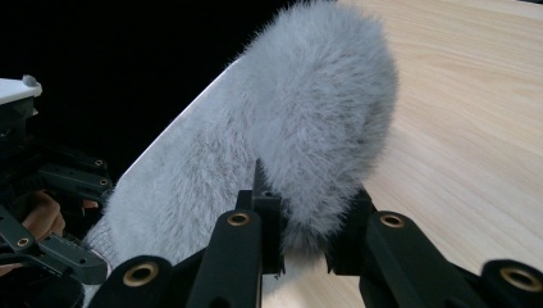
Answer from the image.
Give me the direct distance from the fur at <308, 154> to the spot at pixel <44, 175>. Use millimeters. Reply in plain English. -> Measured point to point, the fur at <308, 154> and the spot at pixel <44, 175> are 217 millimeters apart.
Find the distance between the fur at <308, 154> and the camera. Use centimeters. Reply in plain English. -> From where the picture was taken, the fur at <308, 154> is about 8.2 centimeters away.
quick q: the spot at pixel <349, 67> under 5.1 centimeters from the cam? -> No
